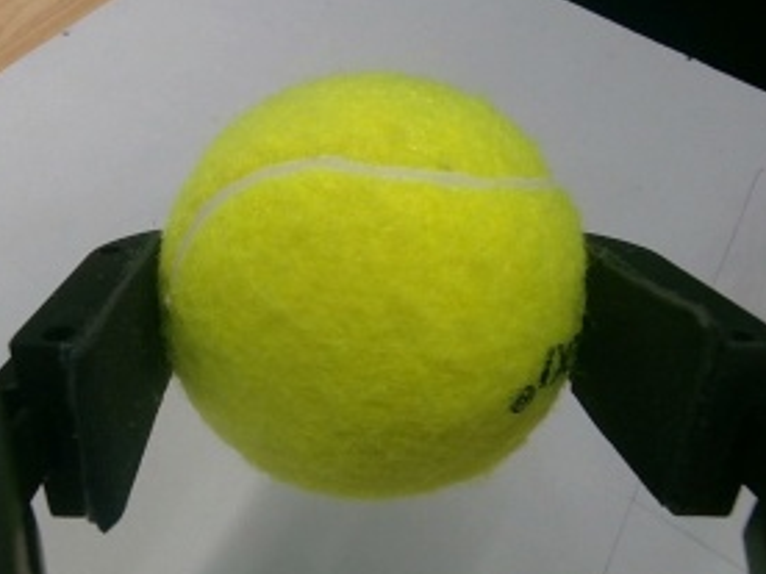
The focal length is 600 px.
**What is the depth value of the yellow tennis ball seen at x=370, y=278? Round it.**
I'd estimate 8 cm.

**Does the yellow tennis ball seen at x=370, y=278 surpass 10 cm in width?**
no

